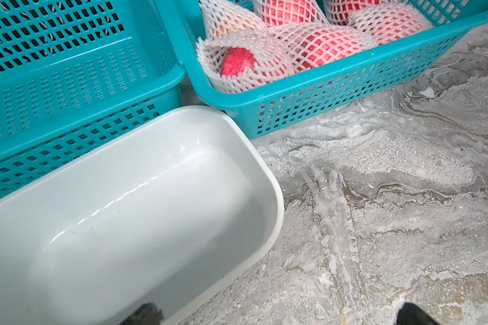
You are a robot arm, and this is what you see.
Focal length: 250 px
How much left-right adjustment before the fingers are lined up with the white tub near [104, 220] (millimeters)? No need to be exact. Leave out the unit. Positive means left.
186

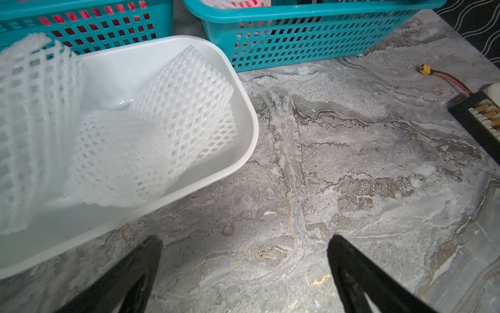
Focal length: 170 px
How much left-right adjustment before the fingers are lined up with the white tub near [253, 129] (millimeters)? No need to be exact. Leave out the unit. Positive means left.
-7

